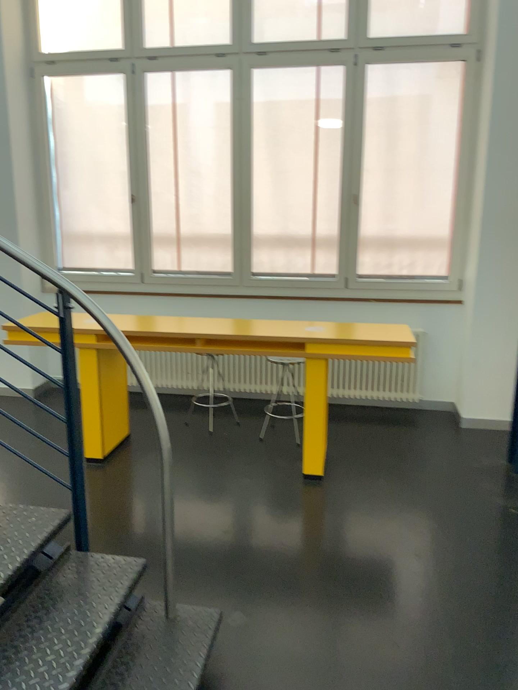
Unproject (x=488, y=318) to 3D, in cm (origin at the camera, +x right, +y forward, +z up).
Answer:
(165, 413, 14)

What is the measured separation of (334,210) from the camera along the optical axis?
473 cm

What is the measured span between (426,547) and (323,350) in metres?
1.15

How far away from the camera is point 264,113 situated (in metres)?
4.64

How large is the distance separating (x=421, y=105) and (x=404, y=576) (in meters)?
3.47

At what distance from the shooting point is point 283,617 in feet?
7.52

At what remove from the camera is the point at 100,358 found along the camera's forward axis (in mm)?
3816

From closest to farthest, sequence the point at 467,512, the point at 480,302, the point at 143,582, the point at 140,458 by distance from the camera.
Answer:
the point at 143,582 → the point at 467,512 → the point at 140,458 → the point at 480,302

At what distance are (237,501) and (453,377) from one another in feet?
7.56

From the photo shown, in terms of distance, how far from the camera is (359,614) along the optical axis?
7.60 feet

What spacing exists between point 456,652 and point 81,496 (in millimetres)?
1523

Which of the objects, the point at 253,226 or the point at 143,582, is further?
the point at 253,226

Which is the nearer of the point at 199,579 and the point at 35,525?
the point at 35,525

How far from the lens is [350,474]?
3.55 meters

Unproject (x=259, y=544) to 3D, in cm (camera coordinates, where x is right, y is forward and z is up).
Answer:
(1, 279, -101)

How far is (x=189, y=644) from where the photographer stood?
193cm

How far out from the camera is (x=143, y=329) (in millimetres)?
3666

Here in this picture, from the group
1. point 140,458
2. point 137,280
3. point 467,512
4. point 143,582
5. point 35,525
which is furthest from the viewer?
point 137,280

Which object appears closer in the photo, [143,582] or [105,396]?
[143,582]

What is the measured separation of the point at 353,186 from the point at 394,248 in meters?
0.60

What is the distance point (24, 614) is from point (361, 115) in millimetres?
4076

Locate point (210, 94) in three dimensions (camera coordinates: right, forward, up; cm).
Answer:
(-39, 466, 197)

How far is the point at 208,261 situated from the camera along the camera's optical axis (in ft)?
16.4
